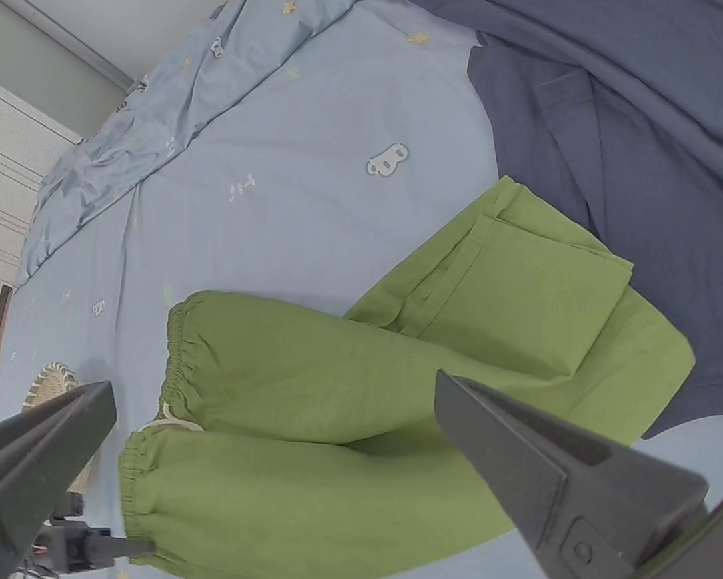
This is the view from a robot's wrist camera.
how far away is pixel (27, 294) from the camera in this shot 82.1 centimeters.
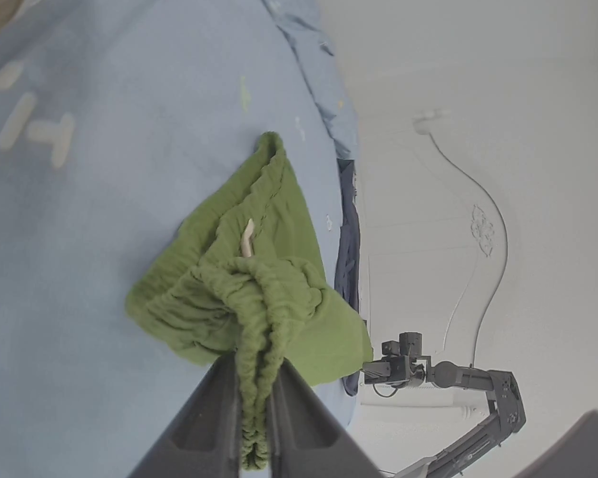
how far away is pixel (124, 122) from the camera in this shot 10.4 centimeters.
